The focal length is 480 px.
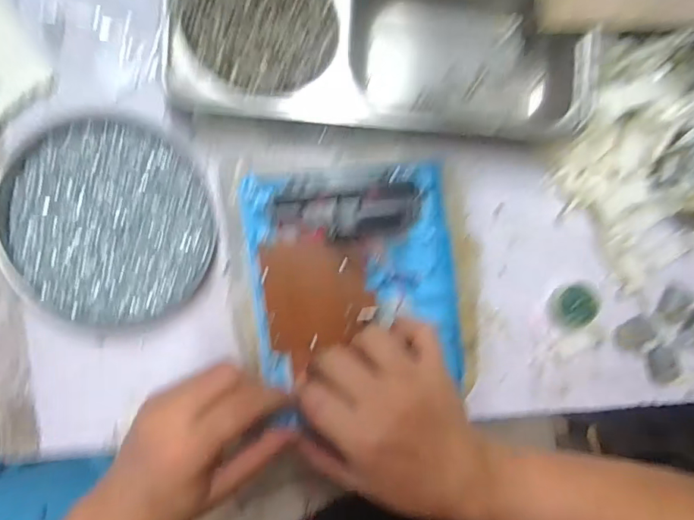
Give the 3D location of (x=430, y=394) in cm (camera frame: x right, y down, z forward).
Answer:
(5.0, 8.1, 27.7)

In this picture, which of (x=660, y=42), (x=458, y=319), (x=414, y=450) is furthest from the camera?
(x=660, y=42)

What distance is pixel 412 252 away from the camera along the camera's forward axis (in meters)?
0.32

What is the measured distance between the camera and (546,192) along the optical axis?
366 mm

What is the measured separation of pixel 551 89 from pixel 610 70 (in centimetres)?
4.8

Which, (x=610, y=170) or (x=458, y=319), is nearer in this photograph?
(x=458, y=319)

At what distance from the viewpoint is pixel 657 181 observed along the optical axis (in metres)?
0.36

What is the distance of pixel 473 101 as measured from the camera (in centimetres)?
35.8

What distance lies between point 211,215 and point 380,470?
0.665 ft

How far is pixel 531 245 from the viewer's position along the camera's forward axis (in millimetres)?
370

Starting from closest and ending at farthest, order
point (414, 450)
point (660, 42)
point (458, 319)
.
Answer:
point (414, 450), point (458, 319), point (660, 42)

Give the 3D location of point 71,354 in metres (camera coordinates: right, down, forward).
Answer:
(-0.191, 0.067, 0.333)

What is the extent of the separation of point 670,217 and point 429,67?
222 mm

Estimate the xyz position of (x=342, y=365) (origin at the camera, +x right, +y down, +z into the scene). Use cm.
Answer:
(-0.2, 6.3, 27.8)

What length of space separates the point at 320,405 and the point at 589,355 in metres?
0.23

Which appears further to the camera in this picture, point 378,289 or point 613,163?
point 613,163

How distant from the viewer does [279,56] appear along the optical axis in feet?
1.03

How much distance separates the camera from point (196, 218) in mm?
337

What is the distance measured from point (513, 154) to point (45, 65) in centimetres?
33.0

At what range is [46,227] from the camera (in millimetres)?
325

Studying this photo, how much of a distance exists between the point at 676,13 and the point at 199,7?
326mm

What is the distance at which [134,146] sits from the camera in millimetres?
331

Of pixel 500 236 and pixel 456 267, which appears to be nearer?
pixel 456 267
